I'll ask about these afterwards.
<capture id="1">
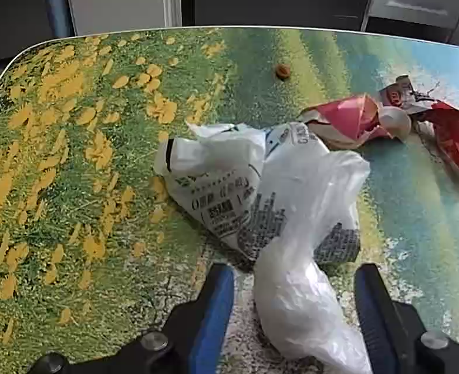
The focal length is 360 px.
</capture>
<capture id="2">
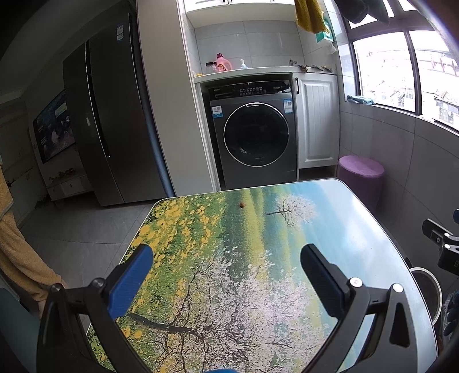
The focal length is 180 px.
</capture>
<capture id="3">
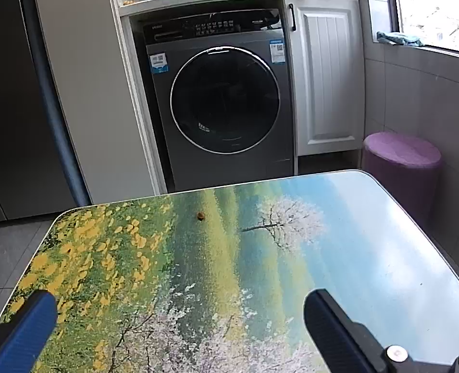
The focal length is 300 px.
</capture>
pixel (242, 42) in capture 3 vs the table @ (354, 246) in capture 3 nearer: table @ (354, 246) in capture 3
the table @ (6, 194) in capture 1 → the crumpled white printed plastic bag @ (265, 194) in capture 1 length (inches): 6.8
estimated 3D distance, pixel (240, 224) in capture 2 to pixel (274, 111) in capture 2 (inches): 40.0
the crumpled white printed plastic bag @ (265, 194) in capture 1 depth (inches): 6.4
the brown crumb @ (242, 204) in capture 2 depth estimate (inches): 17.3
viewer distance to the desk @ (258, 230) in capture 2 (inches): 14.1
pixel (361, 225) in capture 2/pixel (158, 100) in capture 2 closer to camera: pixel (361, 225) in capture 2
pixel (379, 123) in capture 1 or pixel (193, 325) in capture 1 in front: pixel (193, 325) in capture 1
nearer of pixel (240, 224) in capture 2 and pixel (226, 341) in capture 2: pixel (226, 341) in capture 2
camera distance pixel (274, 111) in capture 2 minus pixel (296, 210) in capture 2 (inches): 28.4
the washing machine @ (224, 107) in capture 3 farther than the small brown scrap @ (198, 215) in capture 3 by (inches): 31.6
